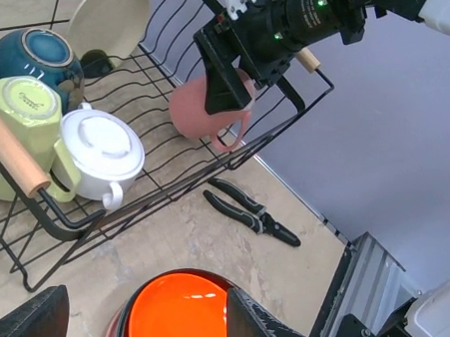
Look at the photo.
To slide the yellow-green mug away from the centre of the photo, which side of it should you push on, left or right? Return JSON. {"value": "right"}
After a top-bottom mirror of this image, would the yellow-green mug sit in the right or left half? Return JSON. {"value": "left"}
